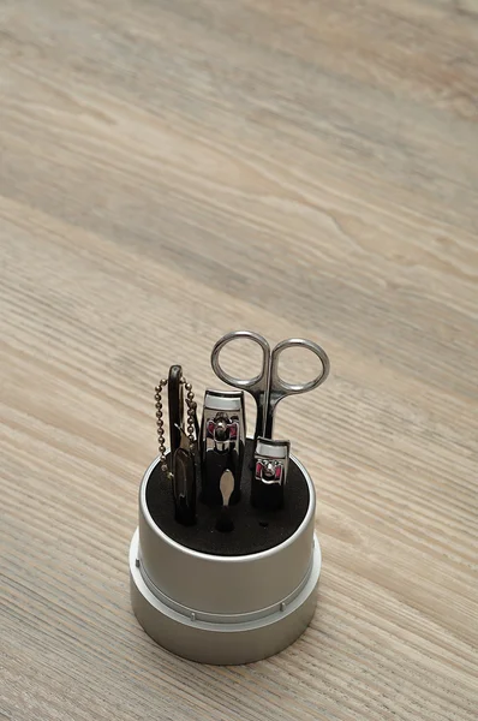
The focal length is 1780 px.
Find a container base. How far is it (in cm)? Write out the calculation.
Position in the image: (221, 629)
Edges: (137, 617), (308, 624)
Span in the image = sqrt((308 - 137)**2 + (624 - 617)**2) = 171 px
Actual span ~ 6.3 cm
Distance from the camera = focal length * actual span / span in the image = 1780 * 6.3 / 171 = 65.6 cm
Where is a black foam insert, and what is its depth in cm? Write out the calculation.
Position in the image: (242, 514)
Edges: (151, 517), (305, 513)
Span in the image = sqrt((305 - 151)**2 + (517 - 513)**2) = 154 px
Actual span ~ 5.5 cm
Distance from the camera = focal length * actual span / span in the image = 1780 * 5.5 / 154 = 63.6 cm
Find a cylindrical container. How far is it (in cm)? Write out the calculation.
Position in the image: (223, 589)
Edges: (132, 589), (315, 591)
Span in the image = sqrt((315 - 132)**2 + (591 - 589)**2) = 183 px
Actual span ~ 6.6 cm
Distance from the camera = focal length * actual span / span in the image = 1780 * 6.6 / 183 = 64.2 cm
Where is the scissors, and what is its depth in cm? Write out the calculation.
Position in the image: (268, 376)
Edges: (213, 367), (322, 382)
Span in the image = sqrt((322 - 213)**2 + (382 - 367)**2) = 110 px
Actual span ~ 4.0 cm
Distance from the camera = focal length * actual span / span in the image = 1780 * 4.0 / 110 = 64.7 cm
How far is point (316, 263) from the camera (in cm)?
83.6
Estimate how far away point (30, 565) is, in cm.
69.2
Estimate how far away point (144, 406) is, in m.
0.757
